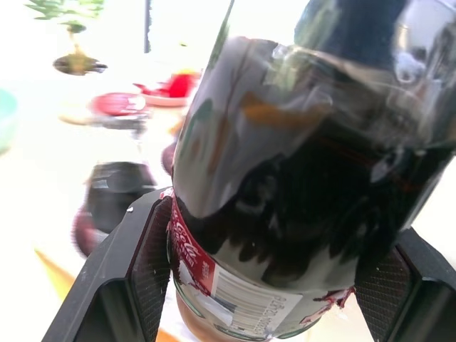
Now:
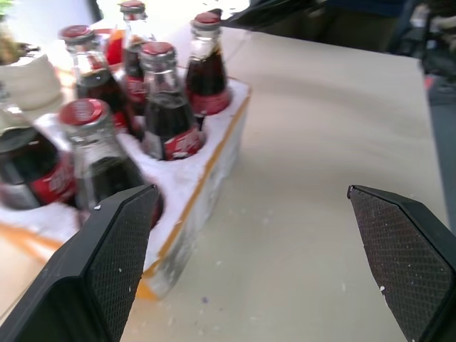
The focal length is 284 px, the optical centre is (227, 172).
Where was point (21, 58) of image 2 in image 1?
[90, 72]
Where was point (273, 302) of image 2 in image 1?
out of view
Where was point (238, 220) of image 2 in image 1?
hidden
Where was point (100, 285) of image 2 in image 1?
on the gripper
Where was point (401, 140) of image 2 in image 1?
out of view
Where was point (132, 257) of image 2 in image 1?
on the gripper
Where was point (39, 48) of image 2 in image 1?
[106, 66]
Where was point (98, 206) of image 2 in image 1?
on the gripper
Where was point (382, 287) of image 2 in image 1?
on the gripper
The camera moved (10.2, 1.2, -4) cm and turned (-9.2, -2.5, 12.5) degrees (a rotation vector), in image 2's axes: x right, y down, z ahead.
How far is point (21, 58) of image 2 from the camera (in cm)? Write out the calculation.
Same point in image 1: (90, 72)
Lens distortion: small
Corrected for the turn = (90, 72) rotated by (9.2, 2.5, -12.5) degrees = (73, 54)
Disparity in x = 73 - 21 = 52 px
Pixels from centre = 73 - 227 = -154 px
Depth = (focal length · move right - pixels from centre · move ahead) / disparity = (284 · 10.2 - (-154) · (-4)) / 52 = (2896.8 - 616) / 52 = 2280.8 / 52 = 43.9 cm
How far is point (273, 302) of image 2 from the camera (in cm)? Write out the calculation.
Same point in image 1: out of view, so can't triangulate
Estimated depth ≈ 26.1 cm
